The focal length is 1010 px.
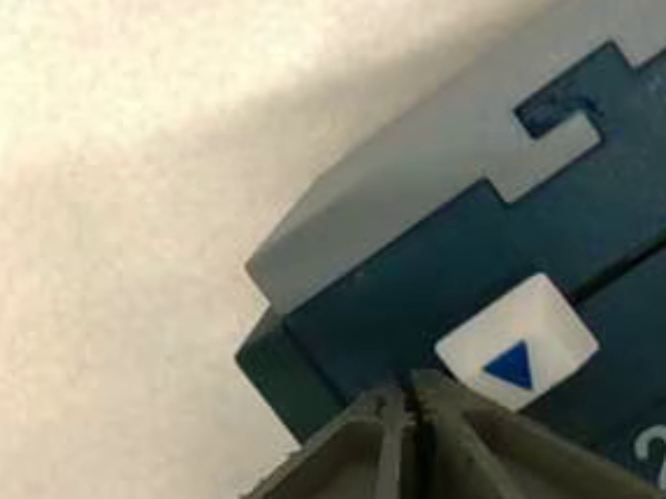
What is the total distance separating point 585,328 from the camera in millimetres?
145

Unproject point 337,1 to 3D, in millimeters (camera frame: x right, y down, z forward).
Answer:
(1, -55, 224)

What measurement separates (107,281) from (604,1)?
15.0cm

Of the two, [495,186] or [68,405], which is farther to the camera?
[68,405]

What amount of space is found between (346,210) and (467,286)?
0.02m

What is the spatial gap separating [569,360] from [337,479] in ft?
0.17

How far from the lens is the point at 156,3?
229 millimetres

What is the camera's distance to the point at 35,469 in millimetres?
263

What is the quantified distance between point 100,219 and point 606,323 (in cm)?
13.9

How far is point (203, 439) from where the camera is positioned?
25.5cm

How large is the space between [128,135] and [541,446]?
156 millimetres

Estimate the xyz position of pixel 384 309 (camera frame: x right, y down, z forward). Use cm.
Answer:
(0.8, 0.9, 14.8)

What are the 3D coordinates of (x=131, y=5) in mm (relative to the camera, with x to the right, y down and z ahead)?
(-46, -56, 230)

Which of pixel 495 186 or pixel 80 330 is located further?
pixel 80 330

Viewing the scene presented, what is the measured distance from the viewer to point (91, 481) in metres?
0.26

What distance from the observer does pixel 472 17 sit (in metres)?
0.22

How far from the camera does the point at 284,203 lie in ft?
0.78

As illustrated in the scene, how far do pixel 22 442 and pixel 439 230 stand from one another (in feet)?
0.53

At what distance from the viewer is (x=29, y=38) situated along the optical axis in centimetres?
23.5

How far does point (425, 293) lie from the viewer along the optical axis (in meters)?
0.15
